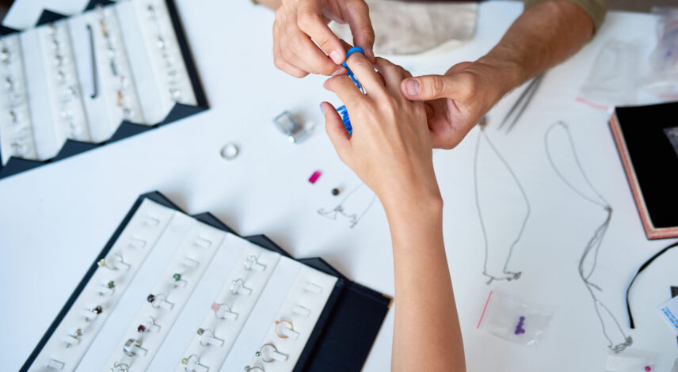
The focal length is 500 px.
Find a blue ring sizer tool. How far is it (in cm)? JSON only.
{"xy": [357, 84], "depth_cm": 44.6}
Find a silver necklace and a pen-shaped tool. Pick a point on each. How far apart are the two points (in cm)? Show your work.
Silver necklace: pixel (592, 241), depth ~ 50.8 cm
Pen-shaped tool: pixel (93, 64), depth ~ 63.4 cm
Gap across the image ~ 60.1 cm
Depth gap = 63.4 - 50.8 = 12.6 cm
Straight-line distance = sqrt(gap across the image**2 + depth gap**2) = sqrt(60.1**2 + 12.6**2) = 61.4 cm
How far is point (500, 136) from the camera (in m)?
0.566
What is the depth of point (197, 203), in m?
0.547
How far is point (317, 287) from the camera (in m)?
0.488
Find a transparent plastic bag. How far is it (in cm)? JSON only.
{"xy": [514, 320], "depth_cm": 47.6}
